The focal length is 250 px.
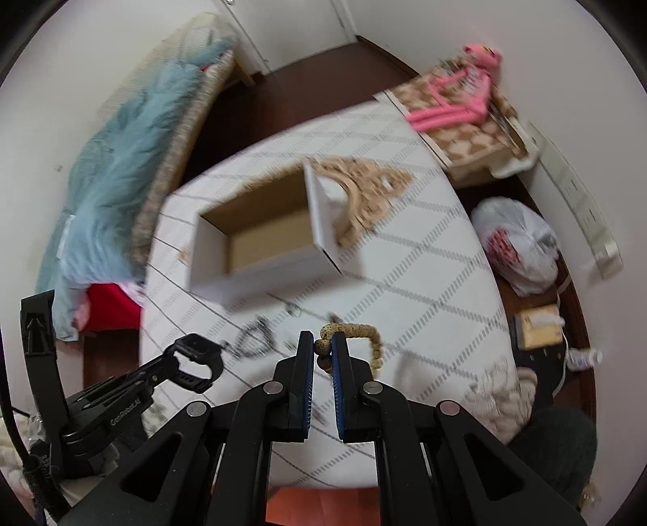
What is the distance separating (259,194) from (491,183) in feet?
2.45

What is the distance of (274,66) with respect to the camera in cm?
169.0

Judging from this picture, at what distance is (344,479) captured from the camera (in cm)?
20.0

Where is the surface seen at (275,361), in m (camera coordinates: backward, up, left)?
(-0.278, -0.101, 0.054)

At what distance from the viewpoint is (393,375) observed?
0.23 m

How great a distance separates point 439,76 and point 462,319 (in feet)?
2.87

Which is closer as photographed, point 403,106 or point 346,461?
point 346,461

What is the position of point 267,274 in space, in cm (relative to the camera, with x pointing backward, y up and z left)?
(-26.3, 0.1, 5.8)

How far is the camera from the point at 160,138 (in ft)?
2.08

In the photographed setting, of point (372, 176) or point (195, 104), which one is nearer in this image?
point (372, 176)

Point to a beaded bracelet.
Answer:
(364, 340)

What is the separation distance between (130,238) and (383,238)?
2.020ft

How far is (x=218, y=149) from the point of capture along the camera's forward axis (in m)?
1.39

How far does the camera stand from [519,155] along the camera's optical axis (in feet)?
1.54

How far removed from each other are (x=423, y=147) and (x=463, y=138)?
0.40 metres

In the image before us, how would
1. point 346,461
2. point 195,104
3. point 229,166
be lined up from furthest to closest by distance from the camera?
point 195,104
point 229,166
point 346,461

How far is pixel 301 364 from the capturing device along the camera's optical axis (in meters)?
0.09

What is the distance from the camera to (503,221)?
0.52 m
